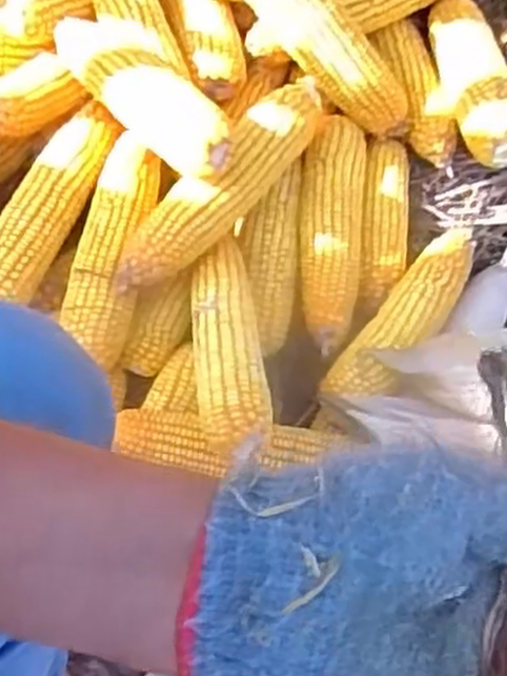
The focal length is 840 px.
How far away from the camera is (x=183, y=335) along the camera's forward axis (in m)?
0.757

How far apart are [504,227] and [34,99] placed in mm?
457

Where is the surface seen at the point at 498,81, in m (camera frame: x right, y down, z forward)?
(0.216, -0.226, 0.788)

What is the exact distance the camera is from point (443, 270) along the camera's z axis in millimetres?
760

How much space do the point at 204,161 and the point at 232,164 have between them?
3.6 centimetres

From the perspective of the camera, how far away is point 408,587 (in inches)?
9.64

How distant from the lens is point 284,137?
0.745 m

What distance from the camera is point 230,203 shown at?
720 millimetres

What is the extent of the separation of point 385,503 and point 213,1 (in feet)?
2.231

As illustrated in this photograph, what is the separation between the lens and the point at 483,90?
78.2cm

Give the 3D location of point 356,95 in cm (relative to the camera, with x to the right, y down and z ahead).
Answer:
(9.1, -21.6, 78.8)

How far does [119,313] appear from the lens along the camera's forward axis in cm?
69.8

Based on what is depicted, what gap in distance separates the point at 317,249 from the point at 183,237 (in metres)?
0.134

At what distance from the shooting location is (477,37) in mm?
842

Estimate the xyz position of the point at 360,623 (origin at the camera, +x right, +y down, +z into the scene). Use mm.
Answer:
(31, 84, 242)

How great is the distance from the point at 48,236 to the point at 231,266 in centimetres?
16.0

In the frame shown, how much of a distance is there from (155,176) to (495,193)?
328 mm

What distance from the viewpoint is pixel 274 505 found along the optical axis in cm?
25.4
